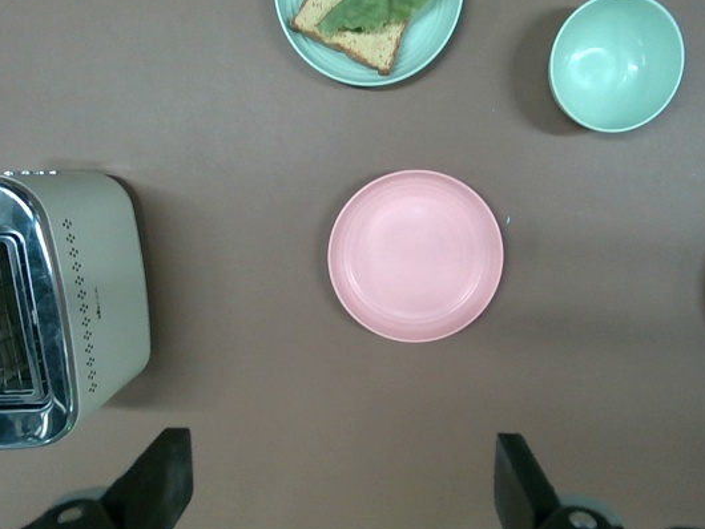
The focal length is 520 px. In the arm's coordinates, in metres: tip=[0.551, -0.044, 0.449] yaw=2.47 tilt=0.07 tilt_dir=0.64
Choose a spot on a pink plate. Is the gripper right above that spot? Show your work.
Pink plate: at (415, 247)
Where the gripper would land: (374, 261)
Error right in the image ≈ 0.048 m
Error up in the image ≈ 0.015 m
Image right, in the arm's axes = (cos(yaw), sin(yaw)) = (cos(2.47), sin(2.47)) = (-0.783, 0.622)
Image up, in the arm's axes = (-sin(yaw), cos(yaw)) = (-0.622, -0.783)
Move = error right × image right + error up × image up = 0.048 × (-0.783, 0.622) + 0.015 × (-0.622, -0.783) = (-0.047, 0.018) m
Goal = tip + move = (0.551, -0.044) + (-0.047, 0.018) = (0.504, -0.026) m
Length of the move = √((-0.047)² + 0.018²) = 0.050 m
Lined up (within 0.02 m)? 0.050 ≥ 0.02, so no
